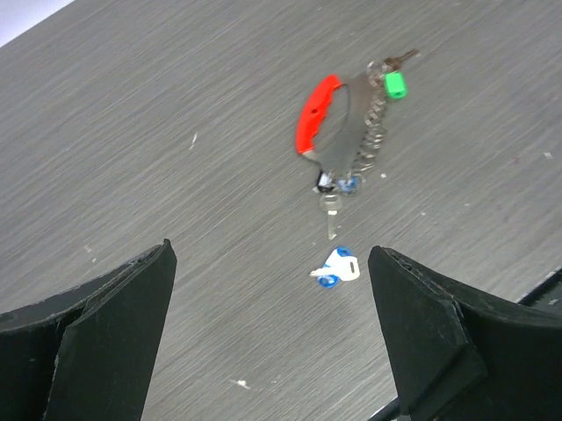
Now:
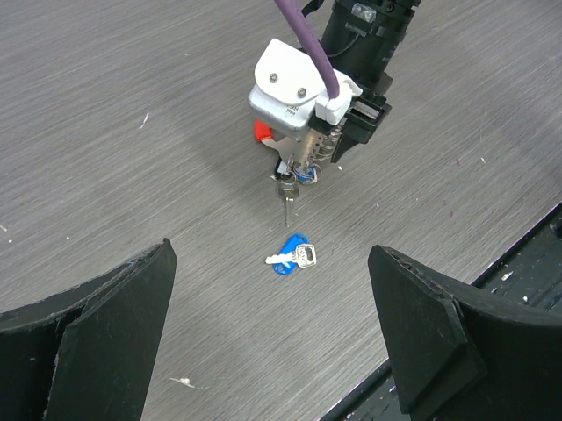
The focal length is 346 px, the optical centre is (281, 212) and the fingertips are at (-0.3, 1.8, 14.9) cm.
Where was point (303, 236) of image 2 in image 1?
[346, 249]
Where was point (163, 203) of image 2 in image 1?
[215, 221]
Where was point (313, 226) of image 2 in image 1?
[356, 238]
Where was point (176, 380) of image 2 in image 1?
[234, 381]
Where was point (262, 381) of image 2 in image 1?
[309, 386]
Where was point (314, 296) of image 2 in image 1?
[357, 307]
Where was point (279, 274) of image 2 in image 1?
[323, 286]
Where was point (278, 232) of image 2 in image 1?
[322, 246]
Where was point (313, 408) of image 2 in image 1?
[357, 412]
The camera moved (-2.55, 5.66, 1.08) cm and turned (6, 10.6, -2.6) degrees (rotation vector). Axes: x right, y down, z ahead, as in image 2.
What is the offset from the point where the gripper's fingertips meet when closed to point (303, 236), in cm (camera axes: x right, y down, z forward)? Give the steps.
In image 1: (346, 249)
Lens distortion: small
With the camera's turn undone = (346, 249) rotated by (-6, -10.6, 2.6) degrees = (279, 287)
Disparity in y = 287 - 236 = 51 px
Pixels from centre = 287 - 212 = 75 px
Depth = (focal length * move down - pixels from centre * move ahead) / disparity = (346 * 5.66 - 75 * 1.08) / 51 = (1958.36 - 81) / 51 = 1877.36 / 51 = 36.8 cm
Right of the camera = (x - centre x) * depth / focal length = (303 - 281) * 36.8 / 346 = 2.3 cm
Down from the camera = (y - centre y) * depth / focal length = (236 - 212) * 36.8 / 346 = 2.6 cm
Offset = (right, down, depth) - fingertips = (2.3, 2.6, 36.8) - (-0.3, 1.8, 14.9) = (2.6, 0.8, 21.9) cm
Would closing now pinch that exact spot? no
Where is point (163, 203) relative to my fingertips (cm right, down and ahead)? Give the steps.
In image 1: (215, 221)
Lens distortion: small
With the camera's turn undone = (215, 221) rotated by (-6, -10.6, 2.6) degrees = (143, 254)
Disparity in y = 254 - 203 = 51 px
Pixels from centre = 254 - 212 = 42 px
Depth = (focal length * move down - pixels from centre * move ahead) / disparity = (346 * 5.66 - 42 * 1.08) / 51 = (1958.36 - 45.36) / 51 = 1913 / 51 = 37.5 cm
Right of the camera = (x - centre x) * depth / focal length = (163 - 281) * 37.5 / 346 = -12.8 cm
Down from the camera = (y - centre y) * depth / focal length = (203 - 212) * 37.5 / 346 = -1.0 cm
Offset = (right, down, depth) - fingertips = (-12.8, -1.0, 37.5) - (-0.3, 1.8, 14.9) = (-12.5, -2.8, 22.6) cm
Would closing now pinch that exact spot? no
